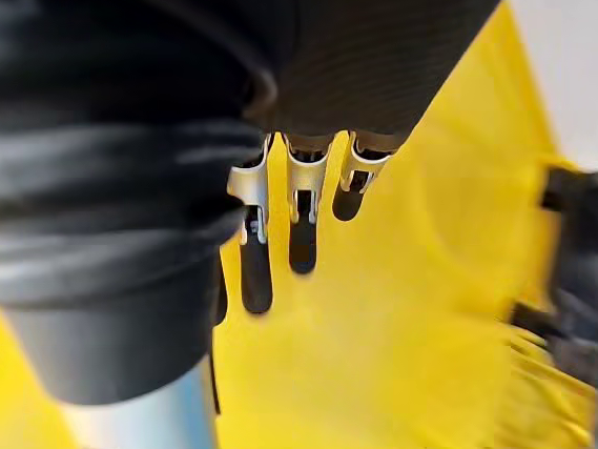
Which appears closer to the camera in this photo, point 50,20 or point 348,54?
point 50,20

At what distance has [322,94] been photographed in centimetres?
7.0

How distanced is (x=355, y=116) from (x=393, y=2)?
32 mm

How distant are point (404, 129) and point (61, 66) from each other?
8.0cm

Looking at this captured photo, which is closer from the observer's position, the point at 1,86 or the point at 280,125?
the point at 1,86

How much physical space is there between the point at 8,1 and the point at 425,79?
6.6cm

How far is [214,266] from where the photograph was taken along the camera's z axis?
59mm

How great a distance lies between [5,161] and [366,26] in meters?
0.052

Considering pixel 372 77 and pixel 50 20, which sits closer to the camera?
pixel 50 20

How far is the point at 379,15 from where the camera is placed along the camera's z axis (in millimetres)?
49

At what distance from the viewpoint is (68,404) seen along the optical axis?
0.050 m

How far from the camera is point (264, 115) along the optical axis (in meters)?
0.067

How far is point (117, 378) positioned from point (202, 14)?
5.5cm

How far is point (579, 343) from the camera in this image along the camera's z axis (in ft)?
0.700

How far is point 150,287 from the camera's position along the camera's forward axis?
0.049 meters

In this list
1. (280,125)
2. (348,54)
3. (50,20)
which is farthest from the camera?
(280,125)

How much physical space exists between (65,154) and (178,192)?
15mm

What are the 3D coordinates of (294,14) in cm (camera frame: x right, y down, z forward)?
(-0.1, -2.9, 4.6)

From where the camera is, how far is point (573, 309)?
0.651 ft

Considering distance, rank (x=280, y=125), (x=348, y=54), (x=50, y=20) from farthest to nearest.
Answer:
(x=280, y=125) > (x=348, y=54) > (x=50, y=20)

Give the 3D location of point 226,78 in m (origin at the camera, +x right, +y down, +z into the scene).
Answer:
(-0.011, -0.022, 0.048)

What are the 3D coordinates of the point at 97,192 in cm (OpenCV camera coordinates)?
(-2.7, -0.4, 4.2)

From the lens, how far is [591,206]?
188 millimetres
